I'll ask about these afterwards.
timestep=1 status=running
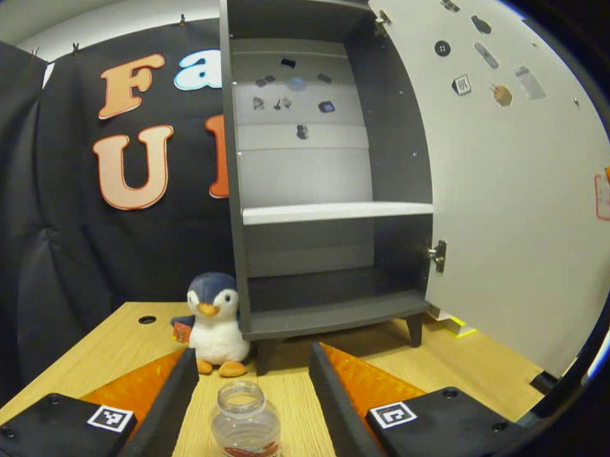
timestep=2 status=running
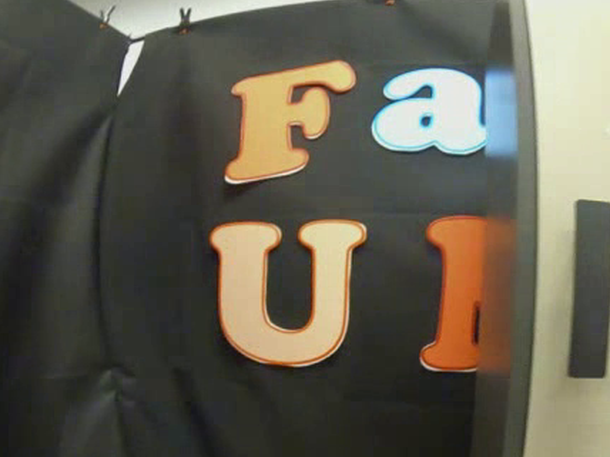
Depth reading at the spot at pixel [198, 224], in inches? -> Approx. 39.4 in
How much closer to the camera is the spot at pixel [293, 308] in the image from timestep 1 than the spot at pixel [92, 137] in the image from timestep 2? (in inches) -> 22.9 in
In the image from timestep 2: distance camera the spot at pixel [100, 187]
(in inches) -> Approx. 41.3 in
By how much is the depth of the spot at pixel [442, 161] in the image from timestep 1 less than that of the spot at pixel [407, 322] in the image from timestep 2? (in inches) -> 15.9 in
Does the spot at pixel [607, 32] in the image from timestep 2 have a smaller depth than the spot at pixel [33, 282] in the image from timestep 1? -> Yes
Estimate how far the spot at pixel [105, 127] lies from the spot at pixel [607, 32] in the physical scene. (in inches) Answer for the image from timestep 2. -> Approx. 42.9 in
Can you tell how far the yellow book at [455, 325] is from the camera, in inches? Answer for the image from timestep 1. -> Approx. 20.0 in
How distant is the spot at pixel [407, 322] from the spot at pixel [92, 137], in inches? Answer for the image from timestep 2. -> Approx. 35.5 in
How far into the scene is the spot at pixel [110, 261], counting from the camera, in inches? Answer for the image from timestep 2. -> Approx. 39.6 in
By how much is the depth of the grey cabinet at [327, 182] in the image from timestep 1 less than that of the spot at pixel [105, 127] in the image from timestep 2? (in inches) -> 15.9 in
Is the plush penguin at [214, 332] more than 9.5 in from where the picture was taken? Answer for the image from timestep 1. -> Yes
